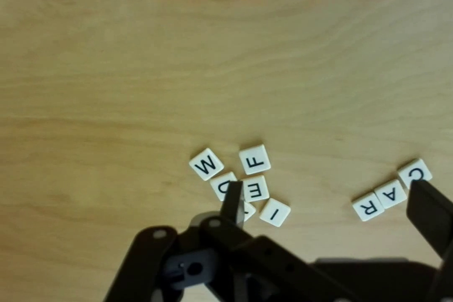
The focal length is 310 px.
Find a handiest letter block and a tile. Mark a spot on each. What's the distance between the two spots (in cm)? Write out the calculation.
Handiest letter block: pixel (205, 164), depth ≈ 22.0 cm
Tile: pixel (367, 206), depth ≈ 23.3 cm
Offset in the image plane ≈ 12.4 cm
Depth offset = 23.3 − 22.0 = 1.3 cm
Distance = √(offset in the image plane² + depth offset²) = √(12.4² + 1.3²) = 12.5 cm
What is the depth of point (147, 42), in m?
0.19
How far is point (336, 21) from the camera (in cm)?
18.9
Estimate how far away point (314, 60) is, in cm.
19.7
